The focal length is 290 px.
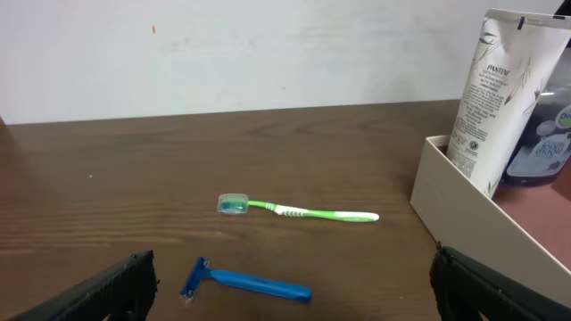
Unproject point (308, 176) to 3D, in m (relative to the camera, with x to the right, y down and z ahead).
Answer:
(0.029, 0.021, 0.407)

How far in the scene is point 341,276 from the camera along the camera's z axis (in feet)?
0.896

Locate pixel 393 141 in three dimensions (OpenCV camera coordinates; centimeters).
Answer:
(17.6, -3.3, 48.0)

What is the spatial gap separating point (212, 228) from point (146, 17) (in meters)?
0.394

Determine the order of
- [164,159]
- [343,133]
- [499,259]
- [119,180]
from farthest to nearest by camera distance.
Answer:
[343,133]
[164,159]
[119,180]
[499,259]

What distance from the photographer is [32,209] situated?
36.4 cm

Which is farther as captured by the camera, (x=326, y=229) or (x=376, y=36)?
(x=376, y=36)

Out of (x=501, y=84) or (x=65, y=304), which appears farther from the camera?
(x=501, y=84)

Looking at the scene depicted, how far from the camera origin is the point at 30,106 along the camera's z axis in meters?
0.564

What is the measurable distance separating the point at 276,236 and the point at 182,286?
0.342 feet

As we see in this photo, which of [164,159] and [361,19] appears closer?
[164,159]

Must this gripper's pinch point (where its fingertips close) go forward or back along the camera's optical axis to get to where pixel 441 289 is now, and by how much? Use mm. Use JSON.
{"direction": "back", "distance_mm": 17}

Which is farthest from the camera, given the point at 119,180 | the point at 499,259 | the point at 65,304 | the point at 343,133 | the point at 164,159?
the point at 343,133

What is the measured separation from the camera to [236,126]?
54.5cm

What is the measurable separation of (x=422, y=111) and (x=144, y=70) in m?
0.541

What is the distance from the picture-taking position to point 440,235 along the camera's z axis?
295 millimetres

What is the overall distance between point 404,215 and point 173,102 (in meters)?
0.474

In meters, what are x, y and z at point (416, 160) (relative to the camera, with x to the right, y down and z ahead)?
(0.192, -0.001, 0.430)

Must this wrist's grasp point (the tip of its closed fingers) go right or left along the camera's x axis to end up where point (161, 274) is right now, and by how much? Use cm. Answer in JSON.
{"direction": "left", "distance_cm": 12.3}

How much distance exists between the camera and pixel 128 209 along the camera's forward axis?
361mm

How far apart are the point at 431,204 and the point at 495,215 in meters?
0.089

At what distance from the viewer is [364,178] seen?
399 millimetres

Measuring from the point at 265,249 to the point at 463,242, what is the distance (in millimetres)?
188

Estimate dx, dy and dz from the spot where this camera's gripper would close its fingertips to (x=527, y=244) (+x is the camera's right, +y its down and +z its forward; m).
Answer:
(0.162, 0.022, 0.097)

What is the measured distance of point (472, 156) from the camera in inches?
10.00

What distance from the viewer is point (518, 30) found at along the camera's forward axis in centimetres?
21.3

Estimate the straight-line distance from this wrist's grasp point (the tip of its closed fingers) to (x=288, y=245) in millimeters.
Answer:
218
